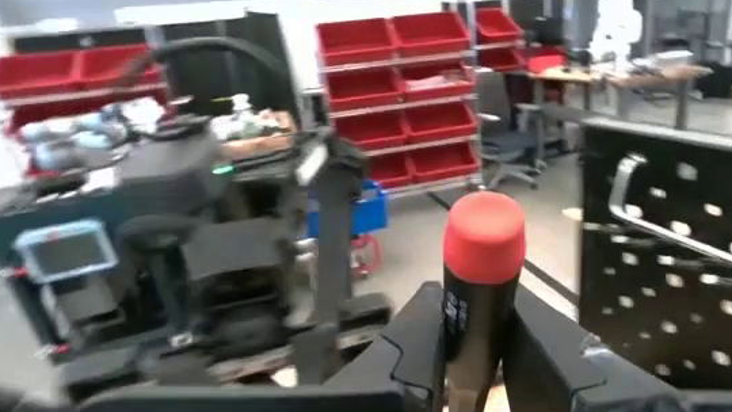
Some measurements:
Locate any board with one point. (725, 247)
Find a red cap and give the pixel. (481, 239)
